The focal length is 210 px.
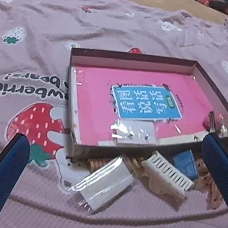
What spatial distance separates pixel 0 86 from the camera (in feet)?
1.089

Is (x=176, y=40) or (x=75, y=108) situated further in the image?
(x=176, y=40)

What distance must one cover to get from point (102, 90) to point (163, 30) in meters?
0.362

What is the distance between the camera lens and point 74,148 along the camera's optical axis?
0.863 feet

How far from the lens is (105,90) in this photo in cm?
39.0

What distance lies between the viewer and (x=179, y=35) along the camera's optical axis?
2.004 ft

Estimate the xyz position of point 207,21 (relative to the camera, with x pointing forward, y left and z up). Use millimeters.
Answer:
(804, -414, 391)

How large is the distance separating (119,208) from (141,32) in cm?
47.1

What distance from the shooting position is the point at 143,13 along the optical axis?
68.0 cm

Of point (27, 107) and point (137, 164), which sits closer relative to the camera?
point (137, 164)

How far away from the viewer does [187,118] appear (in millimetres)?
388

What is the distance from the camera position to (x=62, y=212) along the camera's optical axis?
8.96 inches

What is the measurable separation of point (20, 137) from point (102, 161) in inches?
7.24

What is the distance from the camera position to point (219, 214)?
10.18 inches

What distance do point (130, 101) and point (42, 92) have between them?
157 mm

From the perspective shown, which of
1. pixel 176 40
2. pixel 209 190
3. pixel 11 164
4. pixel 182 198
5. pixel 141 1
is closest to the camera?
pixel 11 164

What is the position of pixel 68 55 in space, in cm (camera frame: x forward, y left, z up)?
(42.5, 9.7, 12.0)
